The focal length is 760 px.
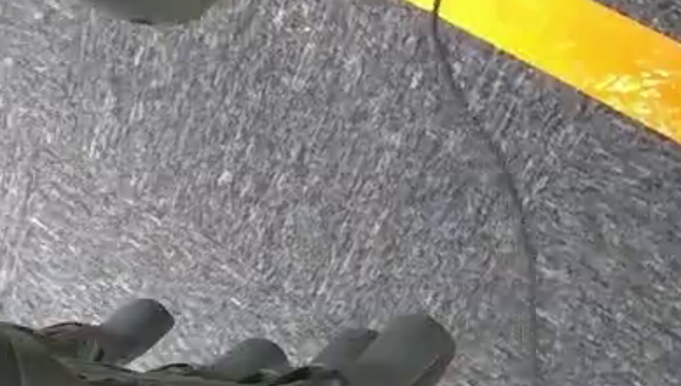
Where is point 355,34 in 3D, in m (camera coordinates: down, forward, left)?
(-0.141, 0.687, -0.011)

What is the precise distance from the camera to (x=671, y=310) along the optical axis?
0.655 m

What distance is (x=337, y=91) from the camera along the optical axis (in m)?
0.708

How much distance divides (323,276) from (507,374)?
19.9 centimetres

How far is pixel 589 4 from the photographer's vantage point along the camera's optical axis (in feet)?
2.008

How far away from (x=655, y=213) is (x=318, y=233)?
0.982 feet

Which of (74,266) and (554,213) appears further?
(74,266)

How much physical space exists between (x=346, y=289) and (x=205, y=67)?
26.4cm

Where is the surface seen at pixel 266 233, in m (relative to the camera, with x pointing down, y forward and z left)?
(0.042, 0.782, 0.079)

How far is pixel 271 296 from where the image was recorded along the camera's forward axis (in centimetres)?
80.3

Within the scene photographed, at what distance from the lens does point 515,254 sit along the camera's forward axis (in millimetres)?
691

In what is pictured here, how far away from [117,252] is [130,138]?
5.65 inches

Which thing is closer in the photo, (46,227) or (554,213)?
(554,213)

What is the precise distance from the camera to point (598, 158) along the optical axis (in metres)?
0.642

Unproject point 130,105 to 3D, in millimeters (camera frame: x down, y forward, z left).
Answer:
(-94, 798, 227)

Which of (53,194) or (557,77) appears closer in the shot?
(557,77)

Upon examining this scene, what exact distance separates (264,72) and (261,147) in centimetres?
7.5

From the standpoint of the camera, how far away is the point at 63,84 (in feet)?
2.704

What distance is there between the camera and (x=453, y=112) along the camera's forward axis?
67.5cm

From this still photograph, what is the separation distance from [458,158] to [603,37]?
0.149 m

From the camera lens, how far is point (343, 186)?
73.3cm
